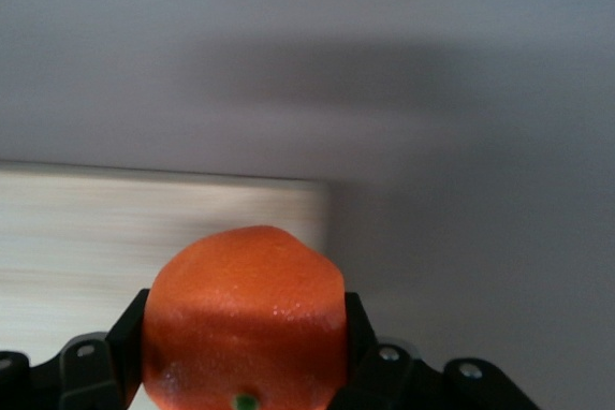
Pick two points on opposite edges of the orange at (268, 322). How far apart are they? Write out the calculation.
Actual size ≈ 6.3 cm
Edges: (144, 322), (346, 322)
Apparent size = 346 - 144 = 202 px
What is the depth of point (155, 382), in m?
0.124
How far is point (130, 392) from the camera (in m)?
0.126
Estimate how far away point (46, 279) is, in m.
0.233
